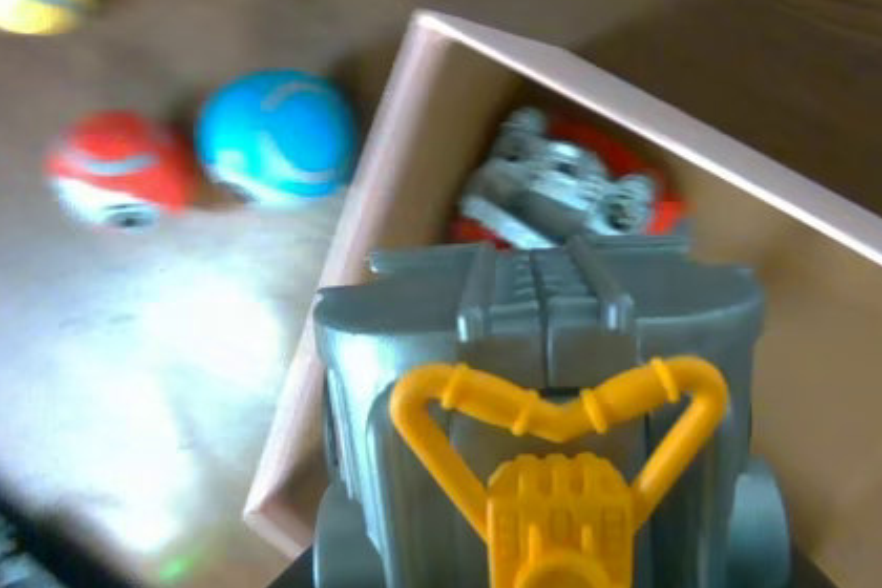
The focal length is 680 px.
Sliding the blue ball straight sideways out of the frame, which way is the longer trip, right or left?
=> right
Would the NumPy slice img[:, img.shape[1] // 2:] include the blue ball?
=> no
